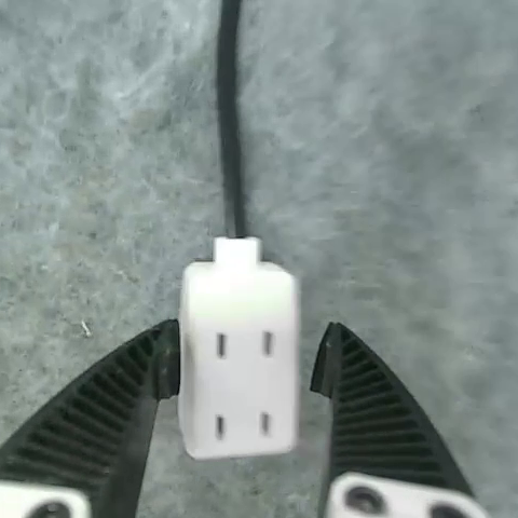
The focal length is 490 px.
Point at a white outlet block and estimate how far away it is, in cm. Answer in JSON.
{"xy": [240, 368], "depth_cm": 12.3}
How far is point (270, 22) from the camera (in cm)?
12.8
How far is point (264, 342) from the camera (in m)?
0.12
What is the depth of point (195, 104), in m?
0.13
